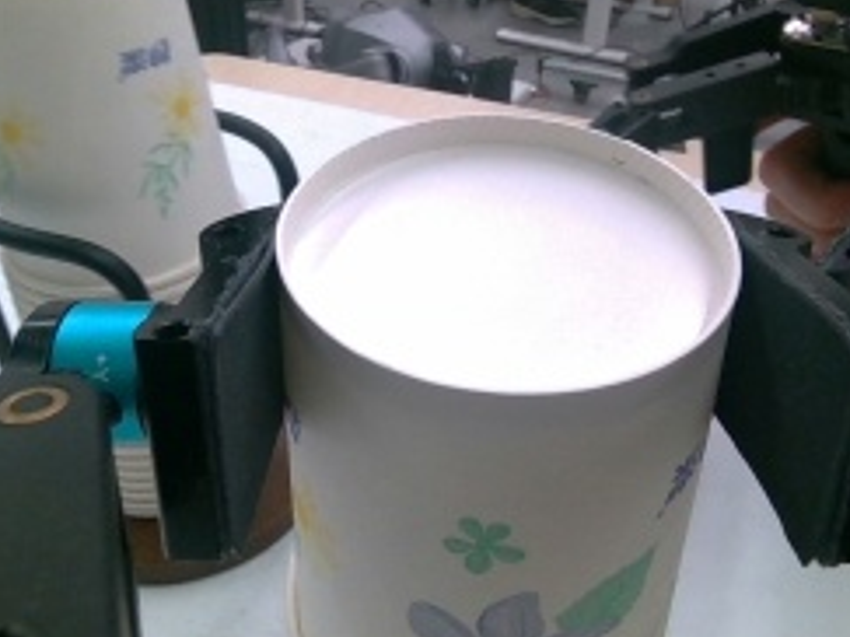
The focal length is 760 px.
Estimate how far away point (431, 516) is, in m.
0.084
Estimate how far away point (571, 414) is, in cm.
7.7
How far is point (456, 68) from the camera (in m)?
2.087
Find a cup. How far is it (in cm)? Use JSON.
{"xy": [508, 362], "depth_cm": 8.2}
